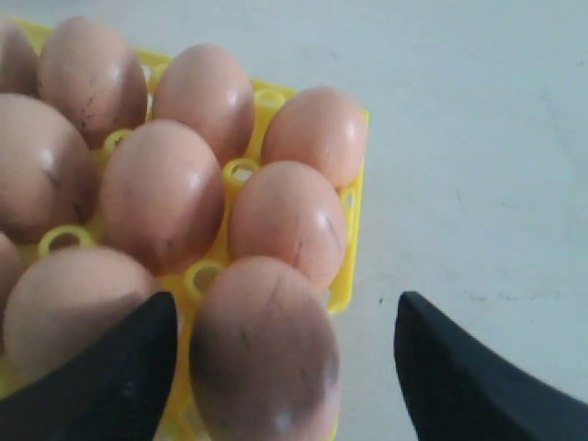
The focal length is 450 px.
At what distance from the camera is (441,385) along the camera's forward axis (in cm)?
9.2

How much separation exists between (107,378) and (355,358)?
13.4cm

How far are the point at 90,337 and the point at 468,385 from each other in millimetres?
86

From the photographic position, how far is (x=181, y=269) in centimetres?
15.1

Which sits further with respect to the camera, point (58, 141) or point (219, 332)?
point (58, 141)

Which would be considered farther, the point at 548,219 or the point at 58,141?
the point at 548,219

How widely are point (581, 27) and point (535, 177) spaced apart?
24.2cm

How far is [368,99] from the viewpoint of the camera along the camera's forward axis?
30.1 centimetres

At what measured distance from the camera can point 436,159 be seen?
11.07 inches

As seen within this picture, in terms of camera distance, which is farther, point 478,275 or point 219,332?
point 478,275

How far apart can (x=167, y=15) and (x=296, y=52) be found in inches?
3.61

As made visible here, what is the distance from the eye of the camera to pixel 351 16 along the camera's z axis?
360mm

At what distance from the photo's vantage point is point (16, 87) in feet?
0.604

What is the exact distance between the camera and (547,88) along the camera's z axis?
0.353m

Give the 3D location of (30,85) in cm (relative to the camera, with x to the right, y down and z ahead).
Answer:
(-10.9, -4.8, 19.0)

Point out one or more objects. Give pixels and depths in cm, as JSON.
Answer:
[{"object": "egg", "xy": [265, 354], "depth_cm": 10.7}]

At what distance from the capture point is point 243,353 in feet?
0.352

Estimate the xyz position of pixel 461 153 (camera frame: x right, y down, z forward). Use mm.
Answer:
(107, -30, 289)
